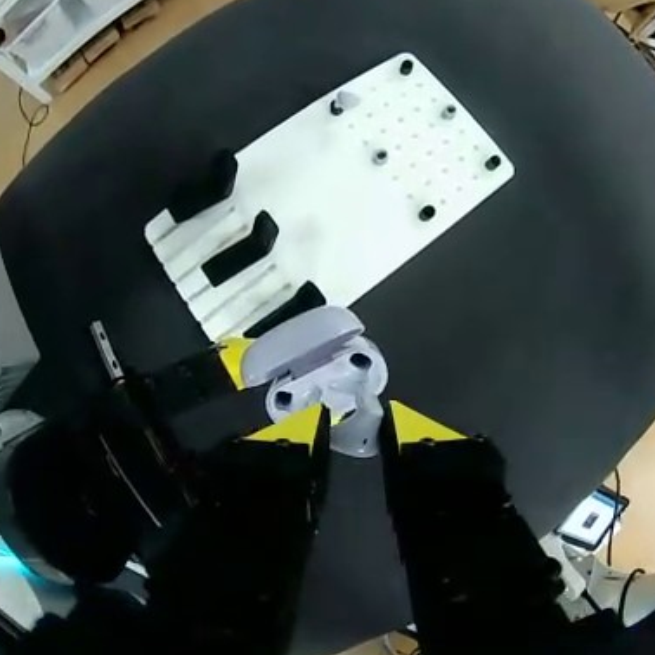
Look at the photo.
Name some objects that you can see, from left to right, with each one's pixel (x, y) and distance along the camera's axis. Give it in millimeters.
cardboard box: [110, 37], 1016 mm
white pegboard tray: [368, 175], 294 mm

